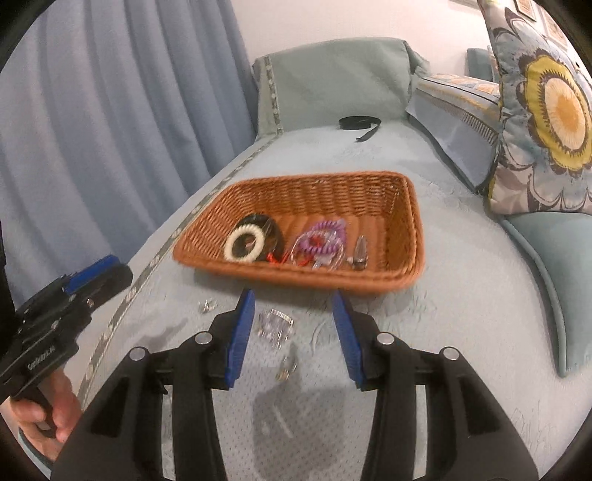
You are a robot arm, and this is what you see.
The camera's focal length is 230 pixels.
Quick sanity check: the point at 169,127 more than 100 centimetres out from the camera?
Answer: Nope.
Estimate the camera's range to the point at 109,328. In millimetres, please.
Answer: 265 millimetres, roughly.
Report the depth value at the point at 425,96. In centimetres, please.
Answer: Roughly 63 centimetres from the viewpoint.
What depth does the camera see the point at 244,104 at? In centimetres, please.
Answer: Maybe 103 centimetres.
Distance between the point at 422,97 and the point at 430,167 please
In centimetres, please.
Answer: I get 48 centimetres.
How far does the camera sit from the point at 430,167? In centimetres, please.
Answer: The camera is 45 centimetres from the point at 430,167.
